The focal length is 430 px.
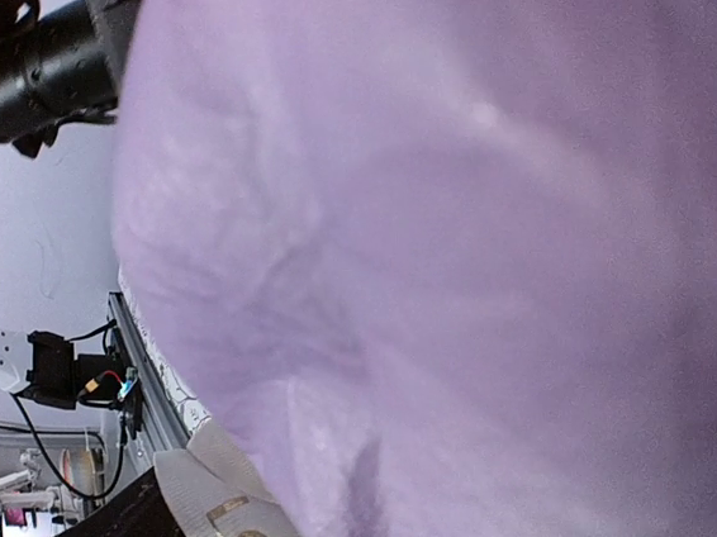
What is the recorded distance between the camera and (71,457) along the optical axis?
0.690 m

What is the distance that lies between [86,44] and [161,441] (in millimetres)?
362

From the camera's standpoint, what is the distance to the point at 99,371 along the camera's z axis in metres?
0.469

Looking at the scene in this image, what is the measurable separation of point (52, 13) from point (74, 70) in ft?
0.127

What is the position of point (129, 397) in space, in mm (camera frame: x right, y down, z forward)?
(-269, 152, 446)

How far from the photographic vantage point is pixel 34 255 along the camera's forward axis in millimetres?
573

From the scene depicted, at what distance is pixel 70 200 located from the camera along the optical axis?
59.1 centimetres

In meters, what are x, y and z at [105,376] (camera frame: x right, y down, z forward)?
(-0.318, 0.138, 0.470)

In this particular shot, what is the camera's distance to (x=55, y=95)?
0.161 m

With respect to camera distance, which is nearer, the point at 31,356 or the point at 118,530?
the point at 118,530

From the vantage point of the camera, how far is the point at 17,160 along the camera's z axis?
0.515 metres

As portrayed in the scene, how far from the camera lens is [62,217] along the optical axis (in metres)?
0.589

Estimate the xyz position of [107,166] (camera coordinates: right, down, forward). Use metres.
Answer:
(-0.415, -0.164, 0.615)

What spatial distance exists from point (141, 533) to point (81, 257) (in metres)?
0.703

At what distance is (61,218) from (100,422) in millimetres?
393

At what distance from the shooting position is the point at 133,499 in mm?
70

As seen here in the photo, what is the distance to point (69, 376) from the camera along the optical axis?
1.449 feet

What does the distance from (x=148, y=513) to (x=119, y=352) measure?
52.5 centimetres

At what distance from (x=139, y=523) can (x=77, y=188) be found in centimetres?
69.1
